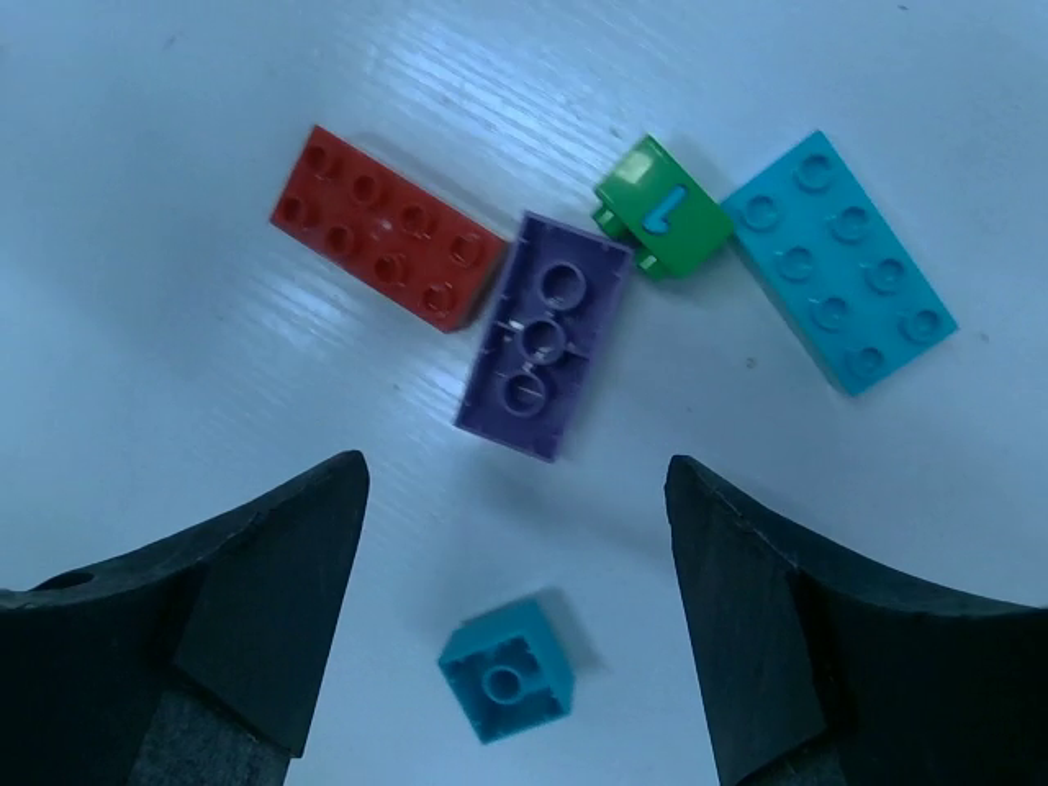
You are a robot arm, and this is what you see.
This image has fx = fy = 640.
(1) Trimming a strip off just one side edge, which side, right or left, would you crop to cut out the long teal brick near 835,259 but keep the green brick near 660,208?
[1] left
[2] right
Solution: 2
(2) To approach the green brick near 660,208 from the side facing the long teal brick near 835,259, do I come in from the left or right, in the camera view?
[1] left
[2] right
Solution: 2
(3) If your eyes travel up the frame, which of the small teal brick near 508,683 or the red brick near 388,249 is the final one they meet?
[1] the small teal brick
[2] the red brick
Solution: 2
(4) With y measured downward from the top of the image, whose center has the lower y number, the green brick near 660,208 or the small teal brick near 508,683?
[1] the small teal brick
[2] the green brick
Solution: 2
